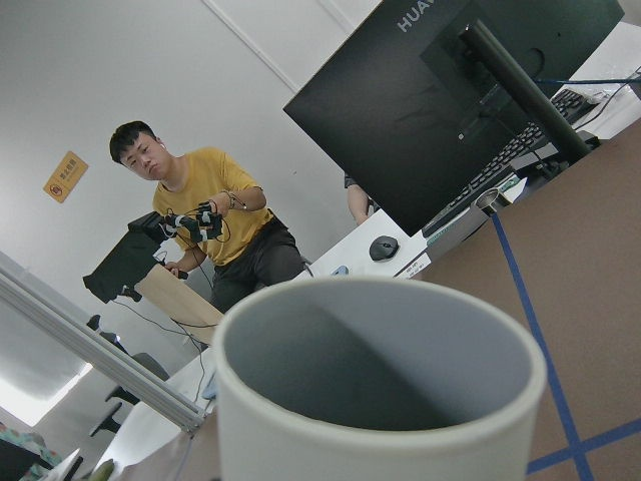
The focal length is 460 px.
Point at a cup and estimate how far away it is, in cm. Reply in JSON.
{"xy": [355, 378], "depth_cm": 15.2}
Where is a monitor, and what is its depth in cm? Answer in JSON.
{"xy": [399, 102], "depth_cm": 74.3}
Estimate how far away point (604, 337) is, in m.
0.43
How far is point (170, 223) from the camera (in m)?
1.60
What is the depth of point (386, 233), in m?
1.31
